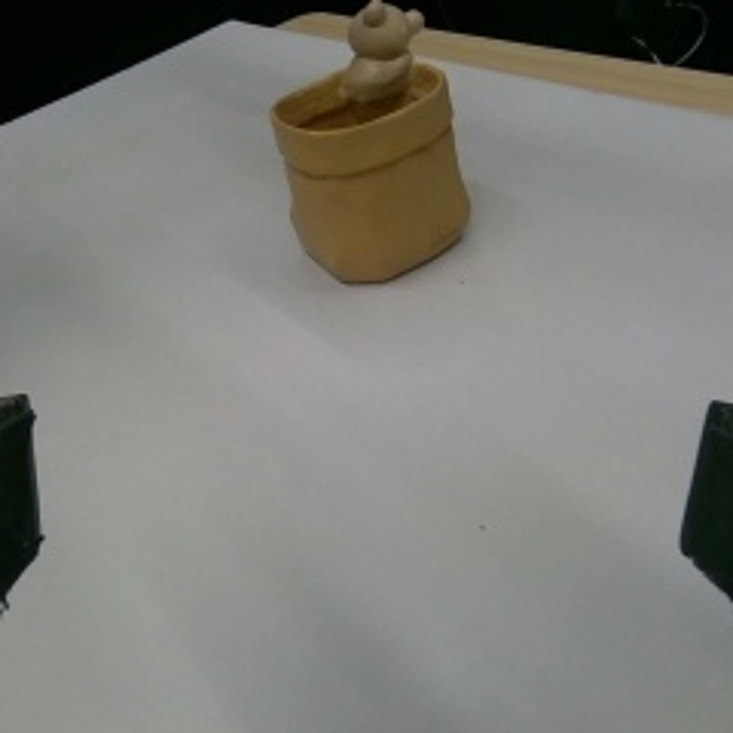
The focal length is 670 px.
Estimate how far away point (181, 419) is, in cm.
27.4
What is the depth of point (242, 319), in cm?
31.4
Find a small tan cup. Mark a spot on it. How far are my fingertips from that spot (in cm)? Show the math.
Where the fingertips would meet: pixel (344, 405), depth ≈ 11.2 cm
Small tan cup: pixel (371, 163), depth ≈ 27.1 cm
Forward = object depth - fingertip depth = 27.1 - 11.2 = 15.9 cm
Right of the fingertips ≈ 2.3 cm
Down from the fingertips ≈ -8.9 cm
Distance = √(forward² + right² + down²) = √(15.9² + 2.3² + (-8.9)²) = 18.4 cm
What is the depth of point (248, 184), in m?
0.408
